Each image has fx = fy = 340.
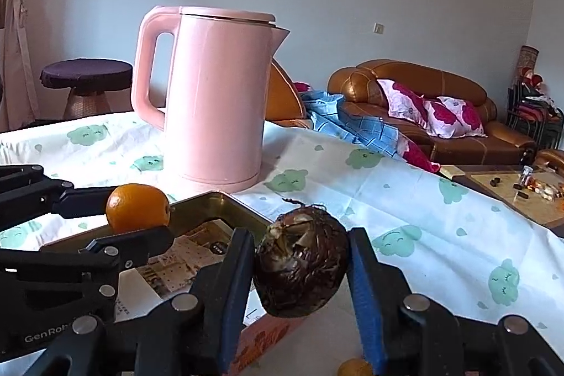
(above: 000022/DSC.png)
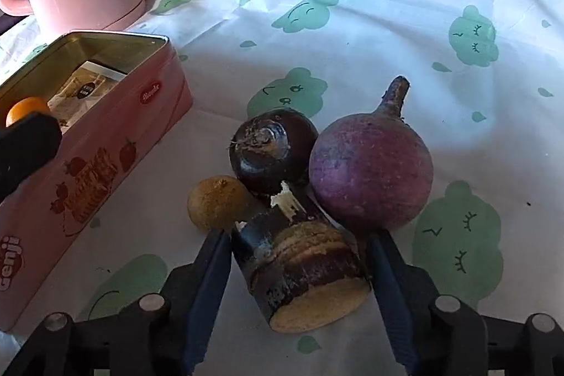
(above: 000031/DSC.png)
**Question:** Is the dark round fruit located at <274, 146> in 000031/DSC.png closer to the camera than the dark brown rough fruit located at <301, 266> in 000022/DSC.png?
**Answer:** No.

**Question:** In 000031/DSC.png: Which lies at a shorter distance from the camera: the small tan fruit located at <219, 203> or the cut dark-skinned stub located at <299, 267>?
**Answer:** cut dark-skinned stub

